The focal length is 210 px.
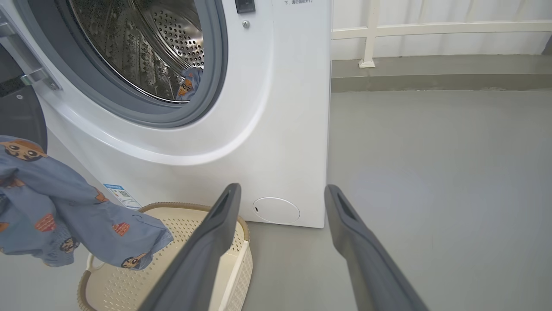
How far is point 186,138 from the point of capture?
1.284 ft

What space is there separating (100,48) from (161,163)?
265 mm

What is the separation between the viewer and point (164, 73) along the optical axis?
0.554 m

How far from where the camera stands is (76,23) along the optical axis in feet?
1.215

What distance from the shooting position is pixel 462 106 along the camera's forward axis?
750 mm

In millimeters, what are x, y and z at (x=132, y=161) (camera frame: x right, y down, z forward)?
(-306, 22, 446)

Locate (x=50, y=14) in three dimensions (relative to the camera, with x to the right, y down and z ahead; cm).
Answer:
(-37.8, -22.7, 32.8)

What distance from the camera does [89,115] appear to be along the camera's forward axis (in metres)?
0.410

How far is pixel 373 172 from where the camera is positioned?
0.600 m

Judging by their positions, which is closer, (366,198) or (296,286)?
(296,286)

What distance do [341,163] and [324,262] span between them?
0.298m

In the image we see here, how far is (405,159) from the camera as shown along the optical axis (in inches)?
24.31

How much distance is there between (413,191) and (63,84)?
2.619ft

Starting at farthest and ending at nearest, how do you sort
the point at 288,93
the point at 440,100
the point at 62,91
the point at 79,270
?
the point at 440,100, the point at 79,270, the point at 62,91, the point at 288,93

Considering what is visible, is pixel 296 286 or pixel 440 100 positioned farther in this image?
pixel 440 100

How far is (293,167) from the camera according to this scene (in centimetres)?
36.5

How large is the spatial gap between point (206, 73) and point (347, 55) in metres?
0.882

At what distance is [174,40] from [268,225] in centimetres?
56.8

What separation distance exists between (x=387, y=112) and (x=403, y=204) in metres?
0.398

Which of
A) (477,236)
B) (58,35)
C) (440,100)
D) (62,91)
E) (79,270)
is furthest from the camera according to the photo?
(440,100)

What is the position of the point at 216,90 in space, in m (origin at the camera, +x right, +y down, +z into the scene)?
(-0.088, -0.091, 0.315)

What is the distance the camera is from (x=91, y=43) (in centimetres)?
39.7
